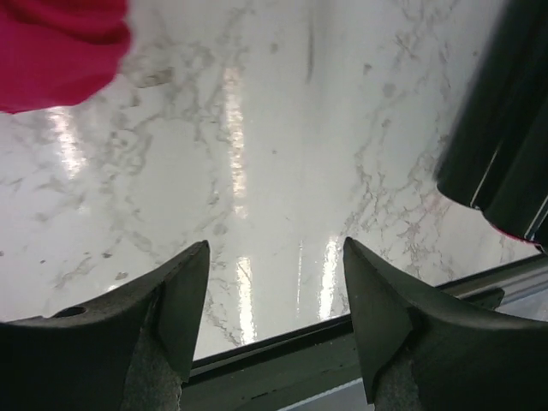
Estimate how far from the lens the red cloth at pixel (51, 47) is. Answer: 15.1 cm
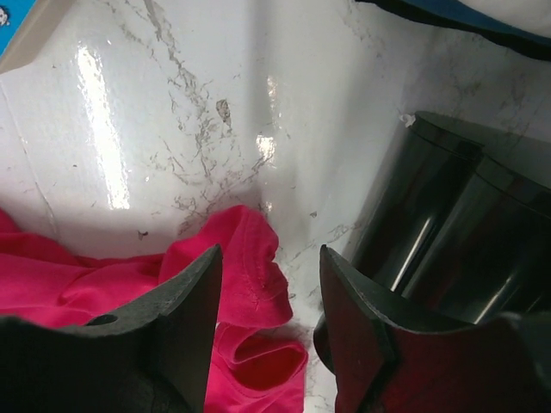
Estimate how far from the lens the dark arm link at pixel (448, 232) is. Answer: 15.5 cm
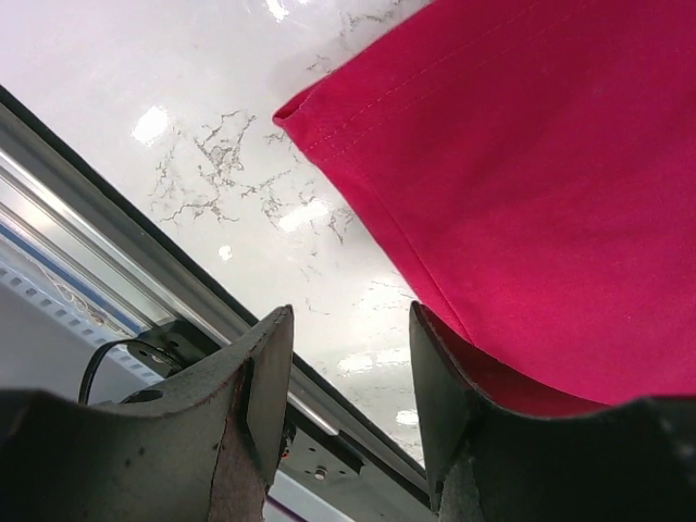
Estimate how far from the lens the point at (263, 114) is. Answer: 14.9 cm
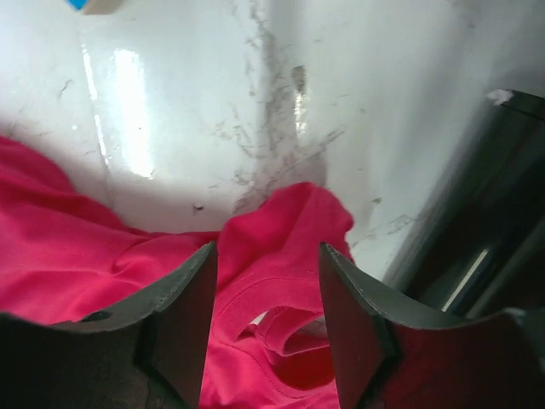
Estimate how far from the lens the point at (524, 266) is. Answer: 14.7 cm
